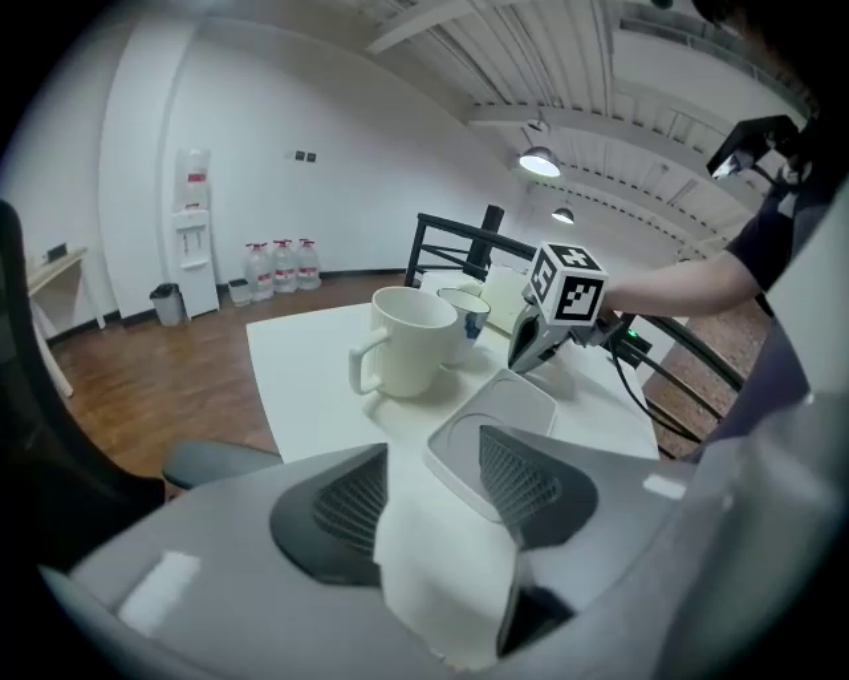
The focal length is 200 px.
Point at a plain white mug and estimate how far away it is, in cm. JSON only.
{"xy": [402, 355], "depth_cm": 17.2}
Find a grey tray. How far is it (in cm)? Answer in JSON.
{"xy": [508, 400], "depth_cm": 22.2}
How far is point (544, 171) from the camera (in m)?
1.656
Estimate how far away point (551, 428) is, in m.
0.210
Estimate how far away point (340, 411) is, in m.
0.171
